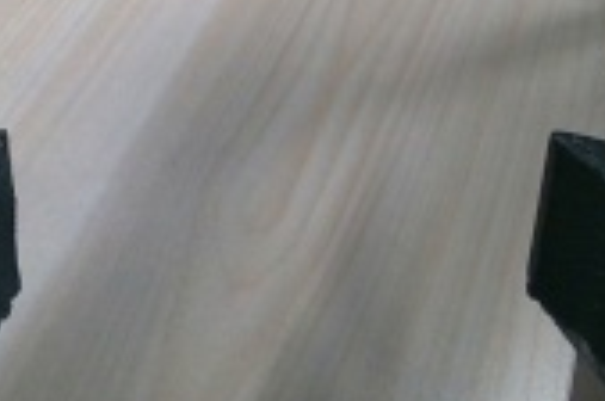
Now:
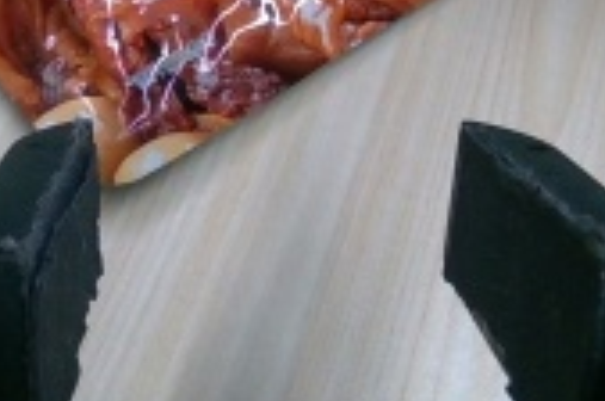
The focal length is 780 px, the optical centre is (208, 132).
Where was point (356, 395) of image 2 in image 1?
[234, 77]
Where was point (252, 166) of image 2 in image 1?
out of view
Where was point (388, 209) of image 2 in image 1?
out of view
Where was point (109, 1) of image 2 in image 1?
out of view
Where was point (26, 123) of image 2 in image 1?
out of view
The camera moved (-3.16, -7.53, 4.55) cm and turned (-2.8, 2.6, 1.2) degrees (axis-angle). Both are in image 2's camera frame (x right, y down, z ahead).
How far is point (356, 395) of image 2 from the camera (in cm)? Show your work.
In image 1: (234, 77)
Lens distortion: small
Without the rotation = (234, 77) rotated by (2.8, -2.6, -1.2) degrees = (197, 38)
Disparity in y = 38 - 395 = -357 px
Pixels from centre = 38 - 132 = -94 px
Depth = (focal length × move down - pixels from centre × move ahead) / disparity = (780 × (-7.53) - (-94) × 4.55) / (-357) = (-5873.4 - (-427.7)) / (-357) = -5445.7 / (-357) = 15.3 cm
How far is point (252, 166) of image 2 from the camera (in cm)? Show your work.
In image 1: out of view, so can't triangulate
Estimated depth ≈ 18.0 cm
